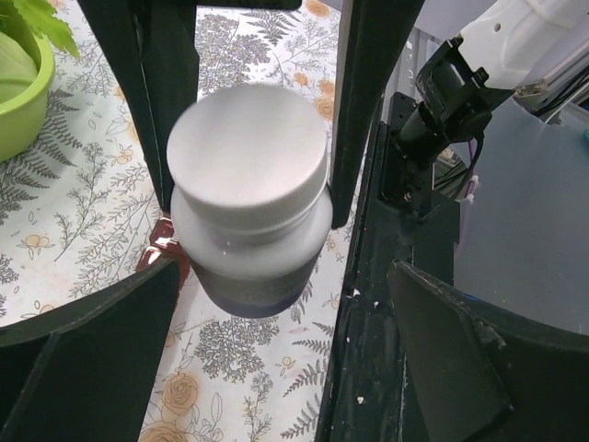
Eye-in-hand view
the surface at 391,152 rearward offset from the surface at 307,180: 0.382 m
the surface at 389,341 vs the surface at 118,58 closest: The surface at 118,58
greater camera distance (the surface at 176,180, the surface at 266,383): The surface at 266,383
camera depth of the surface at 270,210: 0.080 m
